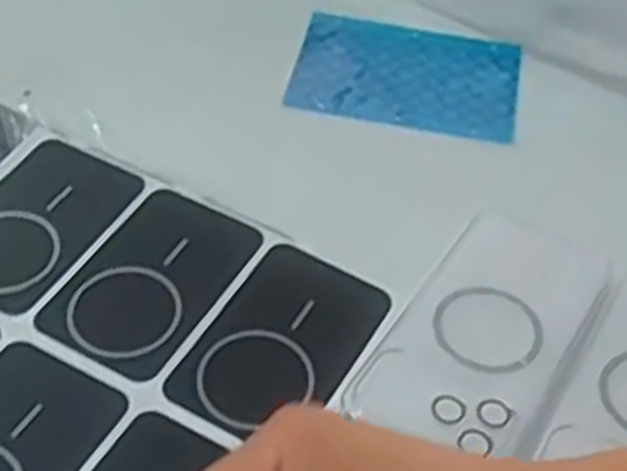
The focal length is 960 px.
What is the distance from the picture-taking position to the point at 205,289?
479 mm

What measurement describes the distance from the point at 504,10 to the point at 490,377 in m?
0.294

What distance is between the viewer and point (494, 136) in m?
0.592

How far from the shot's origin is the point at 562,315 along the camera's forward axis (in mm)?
467

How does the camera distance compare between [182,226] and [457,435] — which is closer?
[457,435]

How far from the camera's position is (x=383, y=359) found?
0.442 meters

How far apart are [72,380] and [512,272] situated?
0.222 metres

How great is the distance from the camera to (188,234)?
1.636ft

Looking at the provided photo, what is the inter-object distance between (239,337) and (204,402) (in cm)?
3.8

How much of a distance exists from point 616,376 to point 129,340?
0.764ft

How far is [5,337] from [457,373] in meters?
0.213

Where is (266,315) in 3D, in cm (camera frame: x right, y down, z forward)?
(-2.3, 4.0, 47.1)

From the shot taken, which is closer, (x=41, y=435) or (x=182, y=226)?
(x=41, y=435)

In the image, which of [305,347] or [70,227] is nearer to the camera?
[305,347]

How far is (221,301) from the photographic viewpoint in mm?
476

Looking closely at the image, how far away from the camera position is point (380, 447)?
27.4 centimetres

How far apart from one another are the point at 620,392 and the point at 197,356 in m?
0.200

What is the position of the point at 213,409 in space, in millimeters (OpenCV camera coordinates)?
(-46, 80, 434)

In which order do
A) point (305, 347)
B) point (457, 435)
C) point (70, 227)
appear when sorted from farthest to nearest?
point (70, 227)
point (305, 347)
point (457, 435)

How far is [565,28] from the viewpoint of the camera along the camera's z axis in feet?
2.029

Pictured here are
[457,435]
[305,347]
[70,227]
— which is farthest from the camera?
[70,227]

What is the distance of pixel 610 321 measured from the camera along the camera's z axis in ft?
1.529

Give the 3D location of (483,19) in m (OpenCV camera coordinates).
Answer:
(0.113, -0.142, 0.649)
